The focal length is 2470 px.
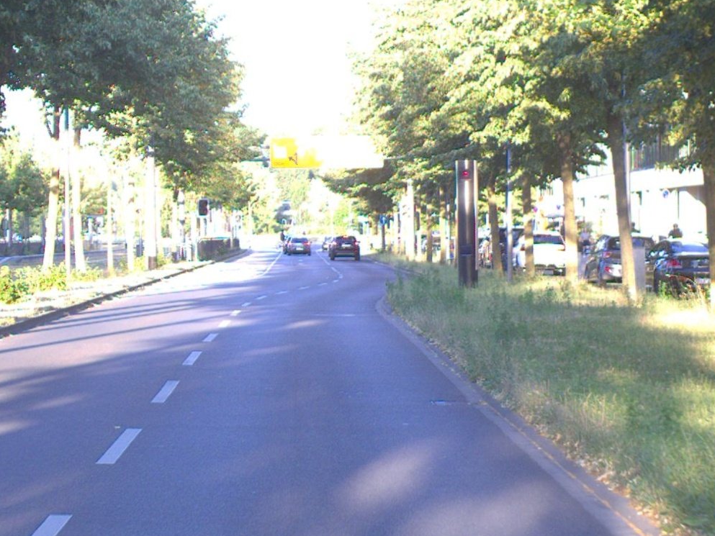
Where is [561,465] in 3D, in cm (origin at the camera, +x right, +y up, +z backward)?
(134, -129, -1624)

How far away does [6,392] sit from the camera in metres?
22.1

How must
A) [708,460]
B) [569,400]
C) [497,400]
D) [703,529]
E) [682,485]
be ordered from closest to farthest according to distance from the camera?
[703,529], [682,485], [708,460], [569,400], [497,400]

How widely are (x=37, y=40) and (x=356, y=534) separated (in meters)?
33.7

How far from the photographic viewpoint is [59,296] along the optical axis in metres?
46.2

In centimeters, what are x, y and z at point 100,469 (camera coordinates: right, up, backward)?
(-163, -127, -1563)

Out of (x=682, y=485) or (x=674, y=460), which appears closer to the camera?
(x=682, y=485)

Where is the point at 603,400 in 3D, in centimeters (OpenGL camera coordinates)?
(192, -103, -1932)

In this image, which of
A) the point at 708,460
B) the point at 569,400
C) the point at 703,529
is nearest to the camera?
the point at 703,529

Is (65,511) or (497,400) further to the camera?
(497,400)

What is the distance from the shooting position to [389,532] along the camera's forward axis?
12537 mm

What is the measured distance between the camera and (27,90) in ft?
154

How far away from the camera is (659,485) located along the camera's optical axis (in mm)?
13797

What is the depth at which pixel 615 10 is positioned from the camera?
24.2 m

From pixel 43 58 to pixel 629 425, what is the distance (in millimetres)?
30777

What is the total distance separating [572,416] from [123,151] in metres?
58.9

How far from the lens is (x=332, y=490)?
14.4 meters

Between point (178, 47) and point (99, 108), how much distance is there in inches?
383

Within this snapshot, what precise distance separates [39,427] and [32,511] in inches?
214

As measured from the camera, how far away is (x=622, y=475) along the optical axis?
15102 mm

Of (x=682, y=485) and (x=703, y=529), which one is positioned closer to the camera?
(x=703, y=529)

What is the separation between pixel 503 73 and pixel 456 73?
1.10 meters

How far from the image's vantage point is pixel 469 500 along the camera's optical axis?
14.1 meters
